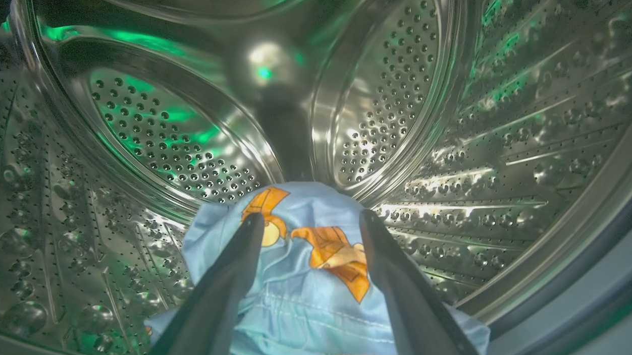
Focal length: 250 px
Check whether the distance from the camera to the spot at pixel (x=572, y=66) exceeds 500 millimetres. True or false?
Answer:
false
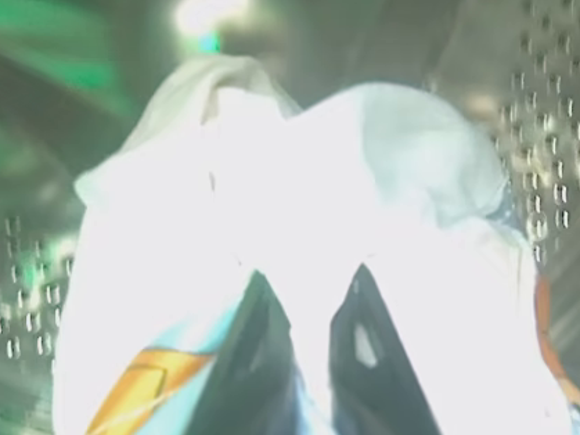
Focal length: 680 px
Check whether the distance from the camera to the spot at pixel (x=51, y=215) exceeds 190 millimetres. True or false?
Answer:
true
